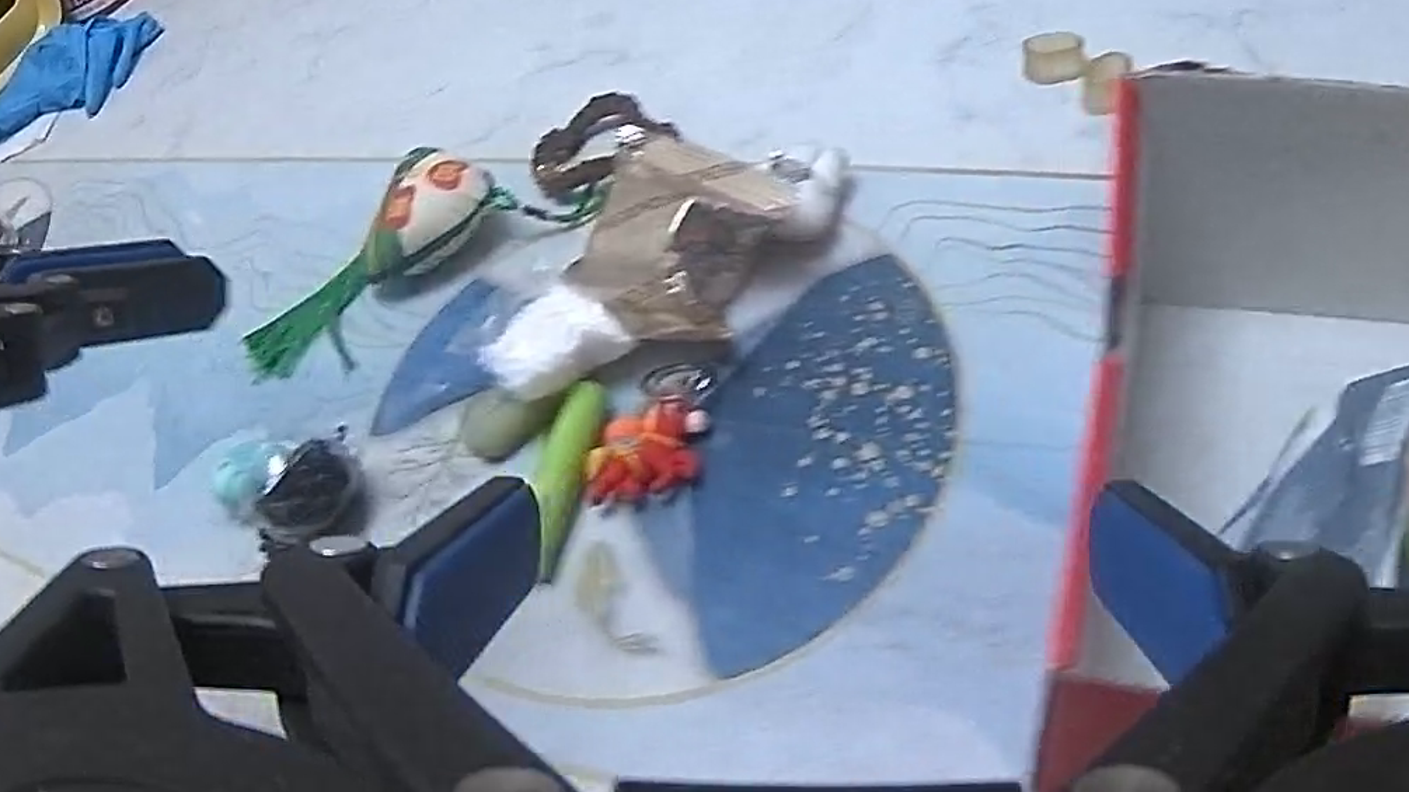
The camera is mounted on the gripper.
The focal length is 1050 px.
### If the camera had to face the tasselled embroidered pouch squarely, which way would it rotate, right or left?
left

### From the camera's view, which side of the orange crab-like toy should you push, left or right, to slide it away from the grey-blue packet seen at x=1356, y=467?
right

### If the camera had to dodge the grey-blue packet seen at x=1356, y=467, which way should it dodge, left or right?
left

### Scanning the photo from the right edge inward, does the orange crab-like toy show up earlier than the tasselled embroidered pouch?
yes

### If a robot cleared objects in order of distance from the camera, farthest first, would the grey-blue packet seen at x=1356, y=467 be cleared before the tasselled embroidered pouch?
no

